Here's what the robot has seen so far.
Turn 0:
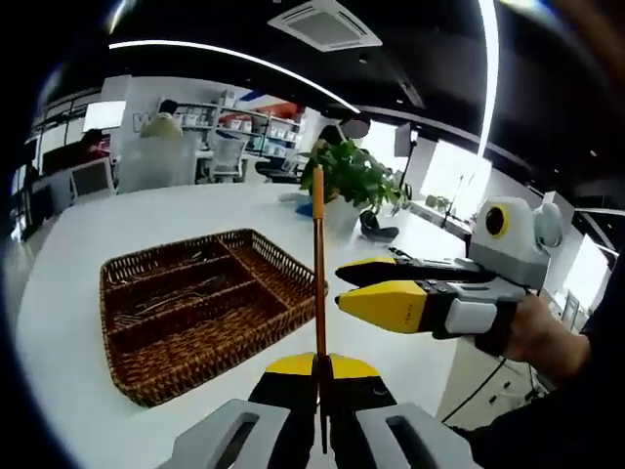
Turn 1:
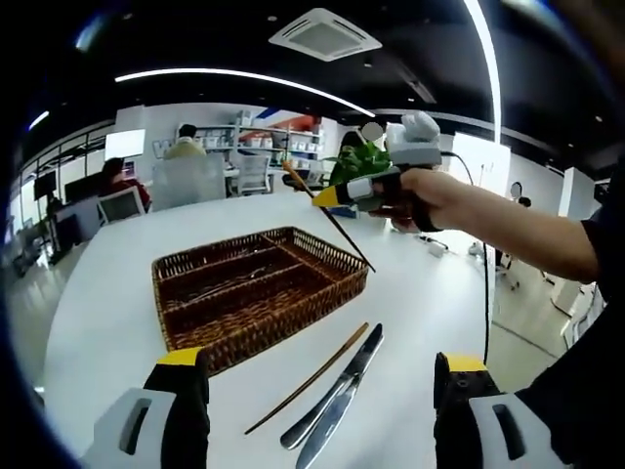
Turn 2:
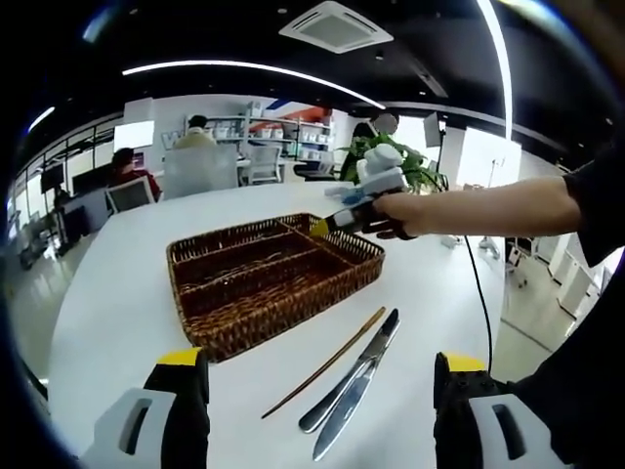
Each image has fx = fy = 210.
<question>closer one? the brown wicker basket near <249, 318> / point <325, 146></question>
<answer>The brown wicker basket near <249, 318> is closest.</answer>
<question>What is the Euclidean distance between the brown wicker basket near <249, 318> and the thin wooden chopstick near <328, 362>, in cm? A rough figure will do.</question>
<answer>About 10 centimeters, straight-line.</answer>
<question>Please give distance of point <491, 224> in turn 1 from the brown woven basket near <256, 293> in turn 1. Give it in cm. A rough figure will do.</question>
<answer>Approximately 33 centimeters.</answer>
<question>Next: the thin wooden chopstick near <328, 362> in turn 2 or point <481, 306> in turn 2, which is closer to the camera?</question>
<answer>The nearer one is the thin wooden chopstick near <328, 362> in turn 2.</answer>
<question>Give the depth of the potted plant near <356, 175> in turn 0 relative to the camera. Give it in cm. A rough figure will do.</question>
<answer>The potted plant near <356, 175> in turn 0 sits about 61 centimeters away.</answer>
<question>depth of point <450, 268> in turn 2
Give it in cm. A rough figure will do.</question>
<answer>Point <450, 268> in turn 2 sits about 44 centimeters away.</answer>
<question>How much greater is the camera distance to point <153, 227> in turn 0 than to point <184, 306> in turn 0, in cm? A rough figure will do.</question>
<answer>By about 21 centimeters.</answer>
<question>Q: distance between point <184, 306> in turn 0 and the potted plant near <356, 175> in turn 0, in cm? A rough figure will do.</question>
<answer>About 58 centimeters, straight-line.</answer>
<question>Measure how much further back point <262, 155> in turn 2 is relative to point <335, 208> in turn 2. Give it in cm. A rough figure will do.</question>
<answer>174 centimeters behind.</answer>
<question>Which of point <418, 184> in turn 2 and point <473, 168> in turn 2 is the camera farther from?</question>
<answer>My answer is point <473, 168> in turn 2.</answer>
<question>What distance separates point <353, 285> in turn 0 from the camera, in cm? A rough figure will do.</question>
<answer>Its depth is about 45 centimeters.</answer>
